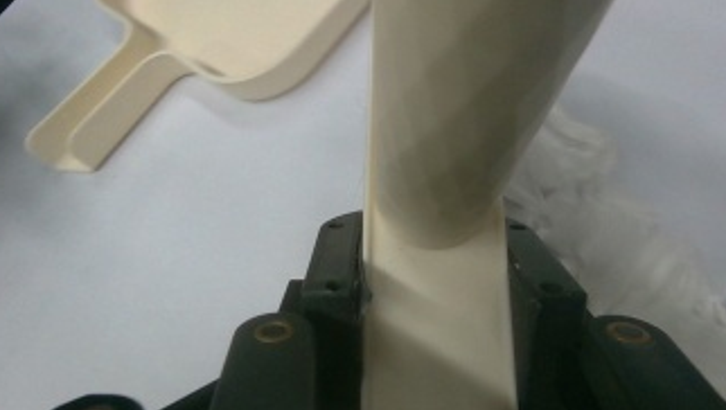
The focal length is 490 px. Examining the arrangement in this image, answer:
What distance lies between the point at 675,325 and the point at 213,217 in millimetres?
174

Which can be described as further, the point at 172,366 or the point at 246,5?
the point at 246,5

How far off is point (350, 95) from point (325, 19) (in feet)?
0.117

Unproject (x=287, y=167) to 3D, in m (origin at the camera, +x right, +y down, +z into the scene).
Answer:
(-0.032, -0.016, 0.211)

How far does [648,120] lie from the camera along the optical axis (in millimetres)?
165

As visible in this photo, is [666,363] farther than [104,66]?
No

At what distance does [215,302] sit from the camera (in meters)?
0.194

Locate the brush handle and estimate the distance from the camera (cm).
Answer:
(461, 129), 5.9 cm

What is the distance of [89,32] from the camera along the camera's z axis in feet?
1.025

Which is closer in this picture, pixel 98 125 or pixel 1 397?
pixel 1 397

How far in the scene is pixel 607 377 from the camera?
62mm

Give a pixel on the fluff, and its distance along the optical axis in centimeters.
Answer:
(627, 230), 14.9 centimeters

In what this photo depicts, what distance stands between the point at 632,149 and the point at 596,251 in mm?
38

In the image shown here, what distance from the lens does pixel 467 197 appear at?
74 millimetres

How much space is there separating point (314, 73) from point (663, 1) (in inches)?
5.61

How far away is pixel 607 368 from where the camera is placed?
63mm

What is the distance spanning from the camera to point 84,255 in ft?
0.759

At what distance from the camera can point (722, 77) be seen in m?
0.162

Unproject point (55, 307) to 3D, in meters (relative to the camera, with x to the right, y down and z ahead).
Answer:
(-0.141, 0.047, 0.224)
